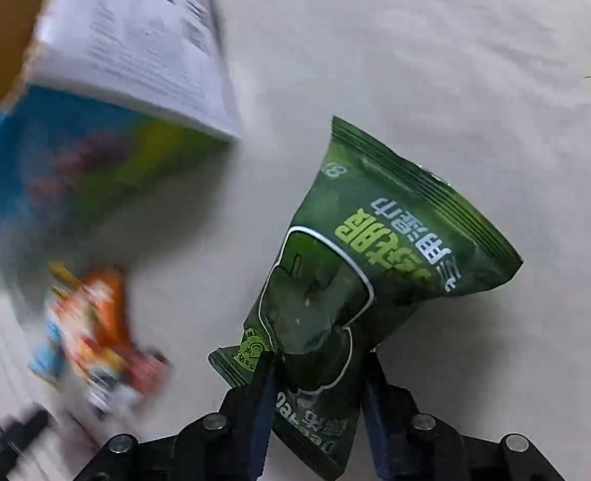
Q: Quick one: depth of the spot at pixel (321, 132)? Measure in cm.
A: Depth: 12.9 centimetres.
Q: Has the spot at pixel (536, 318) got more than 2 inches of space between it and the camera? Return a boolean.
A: true
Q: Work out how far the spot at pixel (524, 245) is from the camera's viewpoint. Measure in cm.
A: Roughly 10.2 centimetres from the viewpoint.
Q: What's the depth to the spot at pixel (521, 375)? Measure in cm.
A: Maybe 10.1 centimetres.
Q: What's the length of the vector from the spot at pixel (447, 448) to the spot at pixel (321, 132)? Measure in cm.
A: Roughly 12.1 centimetres.
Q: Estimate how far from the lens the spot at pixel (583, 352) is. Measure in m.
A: Somewhere near 0.090 metres.
